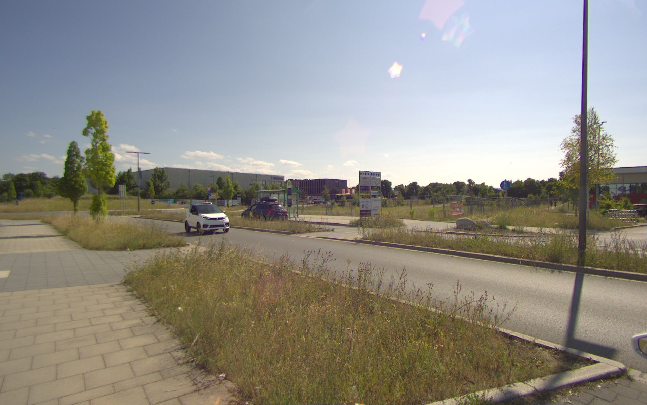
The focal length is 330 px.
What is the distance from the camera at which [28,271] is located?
723 centimetres

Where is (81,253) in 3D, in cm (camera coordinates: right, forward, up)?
(-695, 944, -134)

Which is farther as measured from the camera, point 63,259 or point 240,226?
point 240,226

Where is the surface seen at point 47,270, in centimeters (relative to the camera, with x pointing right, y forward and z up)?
(-614, 731, -139)

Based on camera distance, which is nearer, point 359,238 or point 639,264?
point 639,264

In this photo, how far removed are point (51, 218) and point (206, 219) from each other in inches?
612

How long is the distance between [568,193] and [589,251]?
30.2 m

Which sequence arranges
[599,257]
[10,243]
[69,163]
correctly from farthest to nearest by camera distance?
[69,163] → [10,243] → [599,257]

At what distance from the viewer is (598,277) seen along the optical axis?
20.6ft

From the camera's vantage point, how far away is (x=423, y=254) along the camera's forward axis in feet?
29.8

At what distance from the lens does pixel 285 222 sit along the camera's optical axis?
16.6 metres

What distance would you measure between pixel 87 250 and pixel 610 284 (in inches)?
513

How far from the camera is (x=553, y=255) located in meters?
7.72

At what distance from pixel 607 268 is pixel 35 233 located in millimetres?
21089

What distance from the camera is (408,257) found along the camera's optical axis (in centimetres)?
874

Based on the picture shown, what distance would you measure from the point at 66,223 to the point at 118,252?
10.1m

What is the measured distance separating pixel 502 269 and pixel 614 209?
2570 cm

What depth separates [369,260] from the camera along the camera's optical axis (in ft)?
27.6

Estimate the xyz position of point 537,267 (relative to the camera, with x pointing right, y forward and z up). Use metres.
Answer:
(4.55, 7.13, -1.29)

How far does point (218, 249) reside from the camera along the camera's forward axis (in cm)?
805

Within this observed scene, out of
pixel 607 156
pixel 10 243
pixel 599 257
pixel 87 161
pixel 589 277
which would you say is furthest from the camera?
pixel 607 156

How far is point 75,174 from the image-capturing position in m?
25.3

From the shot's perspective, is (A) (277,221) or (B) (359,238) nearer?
(B) (359,238)
